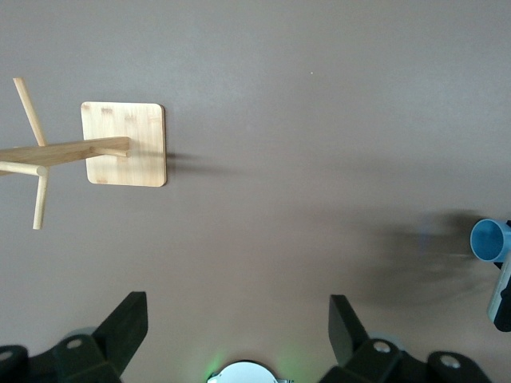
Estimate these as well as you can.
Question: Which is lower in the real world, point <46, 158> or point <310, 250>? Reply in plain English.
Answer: The one that's lower is point <310, 250>.

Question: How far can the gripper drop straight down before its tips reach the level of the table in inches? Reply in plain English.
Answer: The tool tip's height over the table is 17.5 in.

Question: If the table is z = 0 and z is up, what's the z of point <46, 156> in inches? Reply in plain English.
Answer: Relative to the table, the height of point <46, 156> is 9.0 in.

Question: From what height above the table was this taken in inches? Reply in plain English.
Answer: The lens's height over the table is 23.2 in.

